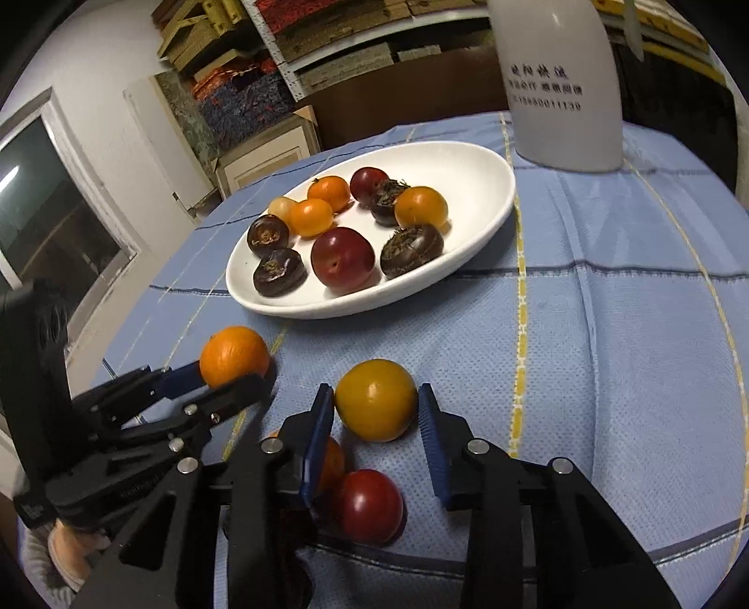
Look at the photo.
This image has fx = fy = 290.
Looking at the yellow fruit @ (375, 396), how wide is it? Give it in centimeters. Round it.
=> 3
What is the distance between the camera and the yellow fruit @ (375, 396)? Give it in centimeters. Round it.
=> 11
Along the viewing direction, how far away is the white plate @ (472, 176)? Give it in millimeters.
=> 226
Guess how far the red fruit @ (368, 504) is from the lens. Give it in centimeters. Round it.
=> 9
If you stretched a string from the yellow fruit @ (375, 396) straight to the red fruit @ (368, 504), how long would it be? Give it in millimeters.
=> 42
